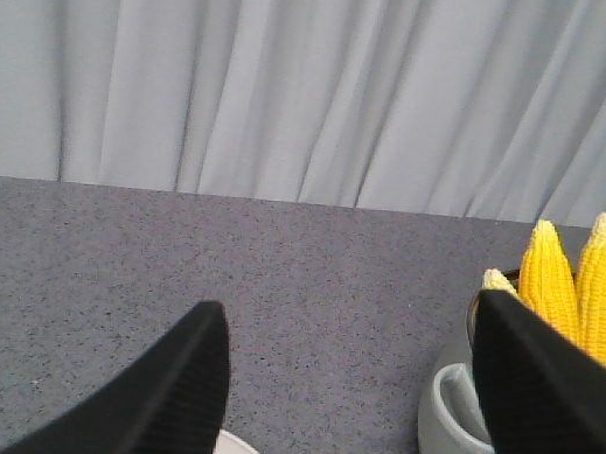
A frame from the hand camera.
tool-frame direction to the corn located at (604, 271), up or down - down
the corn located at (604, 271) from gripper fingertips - 42.3 cm
